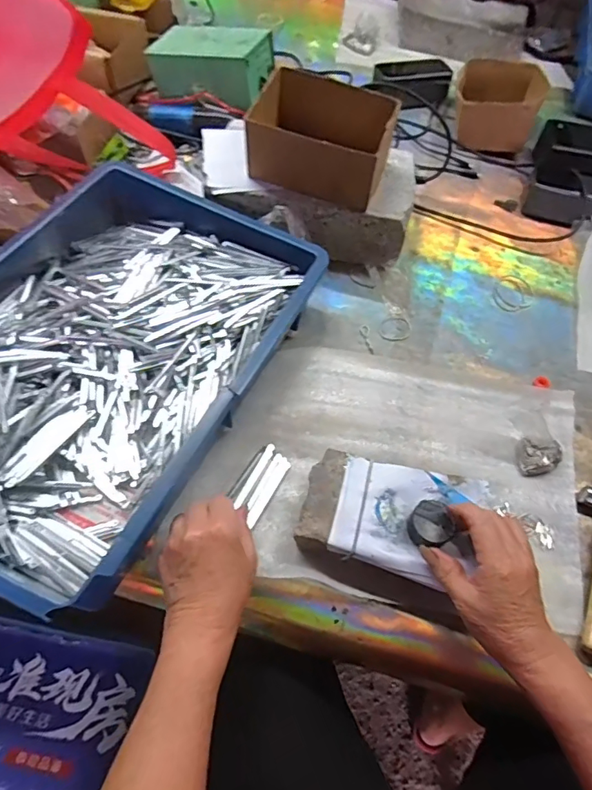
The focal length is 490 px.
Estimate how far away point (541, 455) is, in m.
0.509
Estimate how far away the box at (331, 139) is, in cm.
57.4
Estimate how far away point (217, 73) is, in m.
0.659
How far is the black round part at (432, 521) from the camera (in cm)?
42.2
